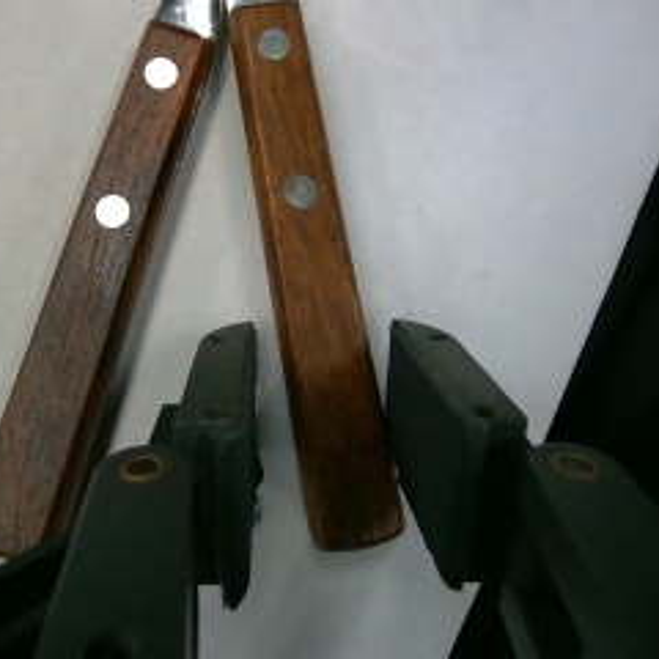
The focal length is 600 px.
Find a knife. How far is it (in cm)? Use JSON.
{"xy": [42, 459], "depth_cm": 9.0}
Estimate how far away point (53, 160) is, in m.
0.116
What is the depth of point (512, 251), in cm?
11.5
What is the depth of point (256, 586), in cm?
10.8
